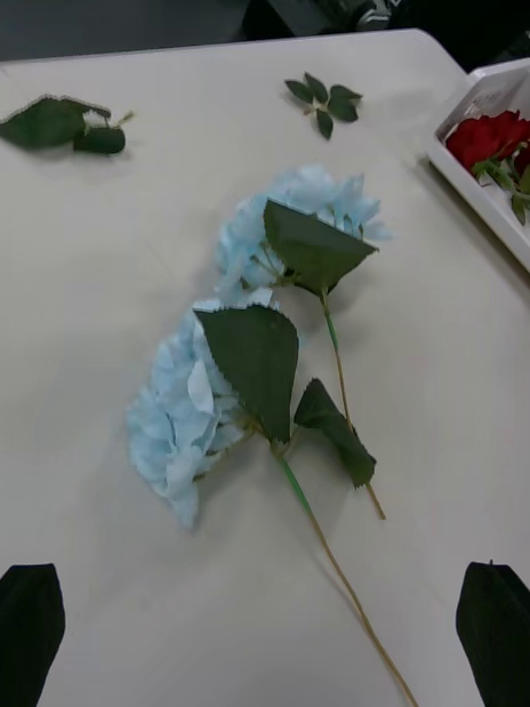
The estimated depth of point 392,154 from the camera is 62.6 cm.
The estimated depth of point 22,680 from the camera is 8.4 cm.
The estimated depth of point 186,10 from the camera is 191.2 cm.
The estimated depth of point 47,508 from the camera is 26.0 cm.
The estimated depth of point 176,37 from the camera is 179.4 cm.
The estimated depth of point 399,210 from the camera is 57.1 cm.
